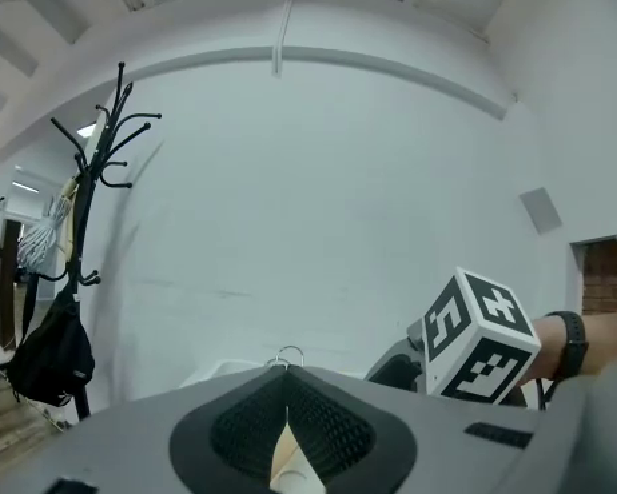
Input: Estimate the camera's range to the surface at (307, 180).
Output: It's 0.692 m away.
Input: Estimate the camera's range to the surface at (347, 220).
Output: It's 0.685 m away.
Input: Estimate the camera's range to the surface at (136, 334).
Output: It's 0.569 m away.
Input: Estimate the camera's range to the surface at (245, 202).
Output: It's 0.666 m away.
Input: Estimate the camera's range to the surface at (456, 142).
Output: It's 0.776 m away.
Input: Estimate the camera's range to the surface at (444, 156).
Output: It's 0.756 m away.
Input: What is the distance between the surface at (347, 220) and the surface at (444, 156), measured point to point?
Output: I'd say 0.538 m.
